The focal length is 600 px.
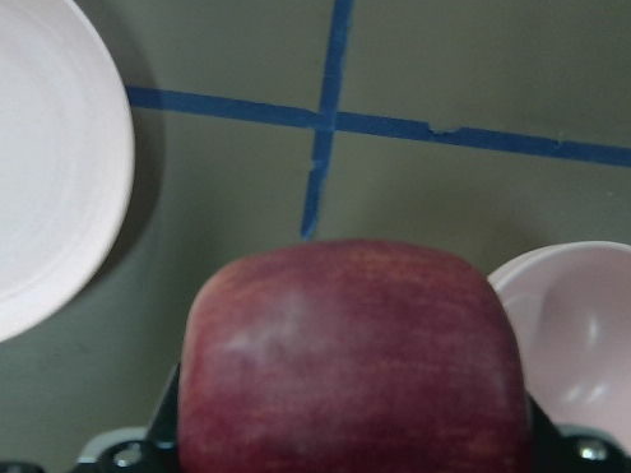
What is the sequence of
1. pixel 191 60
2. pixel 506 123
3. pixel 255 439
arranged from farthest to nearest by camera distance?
pixel 506 123 > pixel 191 60 > pixel 255 439

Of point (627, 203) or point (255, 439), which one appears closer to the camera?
point (255, 439)

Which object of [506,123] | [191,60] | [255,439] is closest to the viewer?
[255,439]

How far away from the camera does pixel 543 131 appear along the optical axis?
12.73 inches

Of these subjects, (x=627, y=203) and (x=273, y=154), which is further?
(x=627, y=203)

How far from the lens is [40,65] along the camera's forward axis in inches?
11.24

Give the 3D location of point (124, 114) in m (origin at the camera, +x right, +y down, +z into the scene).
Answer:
(-0.088, -0.056, 0.273)

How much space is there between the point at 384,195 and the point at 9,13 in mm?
203

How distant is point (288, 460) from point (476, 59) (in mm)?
265

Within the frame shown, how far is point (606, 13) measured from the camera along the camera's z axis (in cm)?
31.8

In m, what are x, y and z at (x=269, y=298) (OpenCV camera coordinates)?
(-0.009, 0.012, 0.111)

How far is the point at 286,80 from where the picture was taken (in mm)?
306

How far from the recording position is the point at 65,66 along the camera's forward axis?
283 mm

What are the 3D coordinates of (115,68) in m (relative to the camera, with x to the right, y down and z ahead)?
(-0.091, -0.077, 0.270)

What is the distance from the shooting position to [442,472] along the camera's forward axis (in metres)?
0.105

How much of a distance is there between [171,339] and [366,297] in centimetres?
22.9

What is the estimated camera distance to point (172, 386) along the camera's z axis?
0.129 meters

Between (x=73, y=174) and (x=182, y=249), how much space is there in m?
0.066

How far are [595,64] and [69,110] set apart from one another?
0.892 ft

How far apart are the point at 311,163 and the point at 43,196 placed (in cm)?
13.7

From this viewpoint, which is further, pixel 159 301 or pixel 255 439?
pixel 159 301

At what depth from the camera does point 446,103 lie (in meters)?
0.316

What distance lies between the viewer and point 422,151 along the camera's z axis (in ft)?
1.044
